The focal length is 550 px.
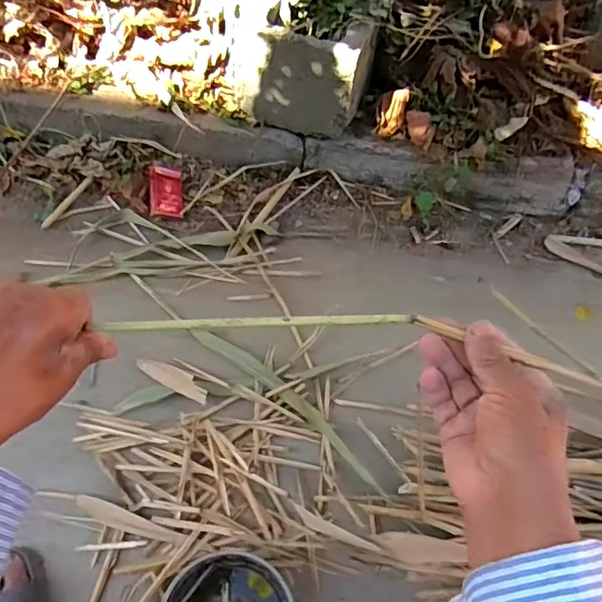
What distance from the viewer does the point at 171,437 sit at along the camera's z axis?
817 mm

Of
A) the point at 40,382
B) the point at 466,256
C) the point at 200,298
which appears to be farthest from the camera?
the point at 466,256

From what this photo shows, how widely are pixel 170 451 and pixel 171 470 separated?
0.029 metres

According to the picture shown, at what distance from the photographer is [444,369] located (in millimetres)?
370

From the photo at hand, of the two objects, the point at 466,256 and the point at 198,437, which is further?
the point at 466,256

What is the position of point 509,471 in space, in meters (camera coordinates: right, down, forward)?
(0.117, 0.096, 0.307)

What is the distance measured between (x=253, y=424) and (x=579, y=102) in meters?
0.838

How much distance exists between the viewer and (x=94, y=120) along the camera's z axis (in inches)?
40.10

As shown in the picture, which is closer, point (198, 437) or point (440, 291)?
point (198, 437)

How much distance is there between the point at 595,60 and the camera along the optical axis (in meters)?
1.111

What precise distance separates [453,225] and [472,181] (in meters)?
0.090

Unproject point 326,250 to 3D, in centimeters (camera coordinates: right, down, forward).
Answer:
(4.7, -9.4, 101.0)

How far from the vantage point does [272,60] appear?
902 mm

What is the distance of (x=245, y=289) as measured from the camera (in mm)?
953

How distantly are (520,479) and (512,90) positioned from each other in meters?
0.908

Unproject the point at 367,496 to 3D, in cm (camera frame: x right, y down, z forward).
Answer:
(9.5, 28.2, 78.8)

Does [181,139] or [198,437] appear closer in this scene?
[198,437]

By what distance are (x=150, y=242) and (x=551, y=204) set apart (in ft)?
2.461

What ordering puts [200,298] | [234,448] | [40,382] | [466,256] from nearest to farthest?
[40,382] → [234,448] → [200,298] → [466,256]

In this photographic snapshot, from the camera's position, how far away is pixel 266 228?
1.008 metres

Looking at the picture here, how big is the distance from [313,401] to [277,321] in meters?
0.528

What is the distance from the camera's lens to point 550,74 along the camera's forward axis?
1.045m

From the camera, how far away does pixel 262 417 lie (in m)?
0.839
